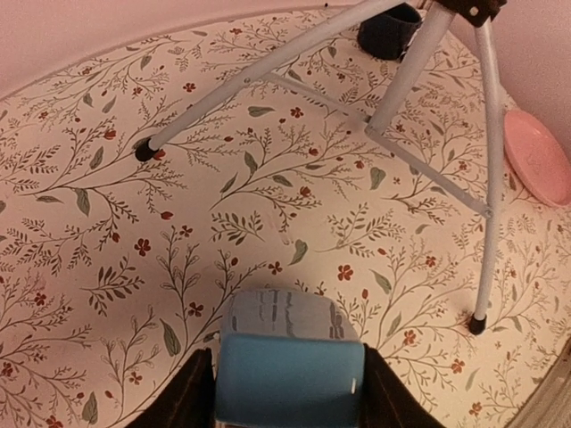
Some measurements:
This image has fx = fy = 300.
- what's the forward distance to the floral cloth near column 126, row 253 from the fingertips along the gripper's pointing direction
- 6.2 in
- Determine whether the floral cloth near column 126, row 253 is positioned to the right of the gripper in the frame. Reply YES or NO.
- NO
